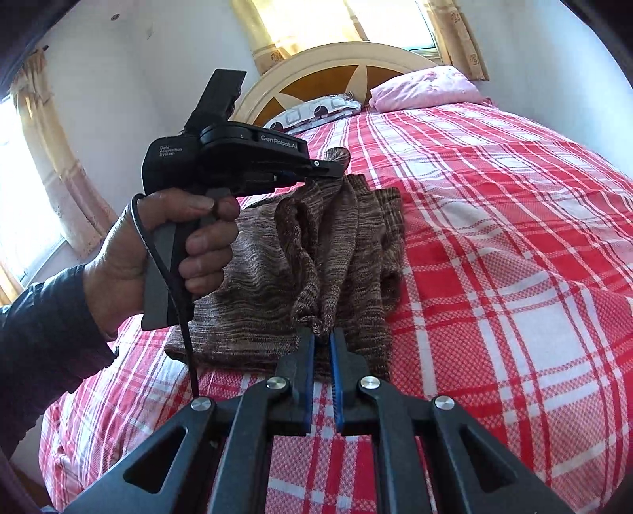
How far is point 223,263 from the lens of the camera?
16.2 centimetres

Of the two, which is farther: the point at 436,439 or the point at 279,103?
the point at 279,103

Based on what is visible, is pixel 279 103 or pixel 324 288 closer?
pixel 324 288

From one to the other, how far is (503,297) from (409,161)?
323mm

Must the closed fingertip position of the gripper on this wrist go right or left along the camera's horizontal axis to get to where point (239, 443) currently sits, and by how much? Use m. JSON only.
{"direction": "left", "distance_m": 0.022}

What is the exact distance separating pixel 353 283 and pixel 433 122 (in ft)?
2.195

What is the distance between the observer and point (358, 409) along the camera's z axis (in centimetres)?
6.9

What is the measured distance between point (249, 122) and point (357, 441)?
1.924 m

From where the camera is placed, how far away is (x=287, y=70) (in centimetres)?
119.4

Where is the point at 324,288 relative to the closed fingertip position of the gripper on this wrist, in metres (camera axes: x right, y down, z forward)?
(0.002, -0.026, 0.028)

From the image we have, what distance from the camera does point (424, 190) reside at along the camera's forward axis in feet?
0.915

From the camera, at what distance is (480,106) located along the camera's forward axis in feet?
2.208

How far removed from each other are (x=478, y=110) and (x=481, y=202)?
759 mm

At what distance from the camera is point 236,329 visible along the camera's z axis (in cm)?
17.4

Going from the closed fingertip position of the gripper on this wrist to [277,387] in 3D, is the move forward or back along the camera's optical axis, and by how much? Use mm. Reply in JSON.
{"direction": "back", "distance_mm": 53}

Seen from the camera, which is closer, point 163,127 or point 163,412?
point 163,412

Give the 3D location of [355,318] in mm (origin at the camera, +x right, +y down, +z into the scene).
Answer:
(23, 29, 149)

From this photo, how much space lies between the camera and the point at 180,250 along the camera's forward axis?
0.472 ft

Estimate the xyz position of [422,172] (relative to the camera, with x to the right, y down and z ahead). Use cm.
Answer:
(15.6, -15.2, 32.4)

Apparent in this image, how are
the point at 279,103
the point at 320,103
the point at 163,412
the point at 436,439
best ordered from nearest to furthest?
the point at 436,439, the point at 163,412, the point at 320,103, the point at 279,103

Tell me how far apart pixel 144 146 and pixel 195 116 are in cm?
210.2

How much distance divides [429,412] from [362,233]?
0.154 m

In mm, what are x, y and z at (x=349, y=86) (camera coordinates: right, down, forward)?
(198, -1205, 1233)

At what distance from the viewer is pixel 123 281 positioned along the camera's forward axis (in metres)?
0.137

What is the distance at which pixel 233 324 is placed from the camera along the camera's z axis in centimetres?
17.8

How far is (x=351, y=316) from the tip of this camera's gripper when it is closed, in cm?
3.0

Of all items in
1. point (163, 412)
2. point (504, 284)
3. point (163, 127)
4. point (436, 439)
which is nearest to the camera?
point (436, 439)
